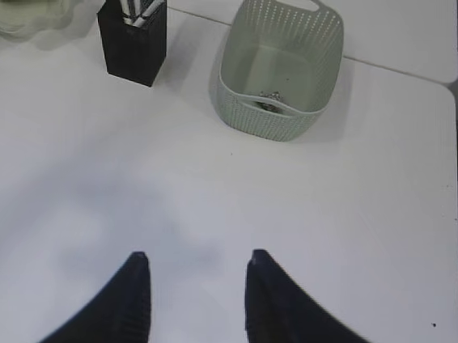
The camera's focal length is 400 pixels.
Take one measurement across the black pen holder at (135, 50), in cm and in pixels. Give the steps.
Actual span ≈ 9.6 cm
Edges: (102, 43), (166, 43)
Span in the image = 166 − 102 = 64 px
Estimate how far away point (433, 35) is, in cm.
69.5
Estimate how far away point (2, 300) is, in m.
0.451
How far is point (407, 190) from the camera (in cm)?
55.2
